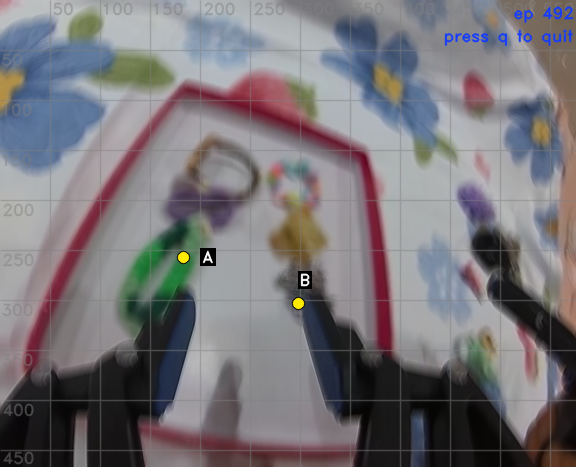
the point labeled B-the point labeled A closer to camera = the point labeled A
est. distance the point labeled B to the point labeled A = 83 mm
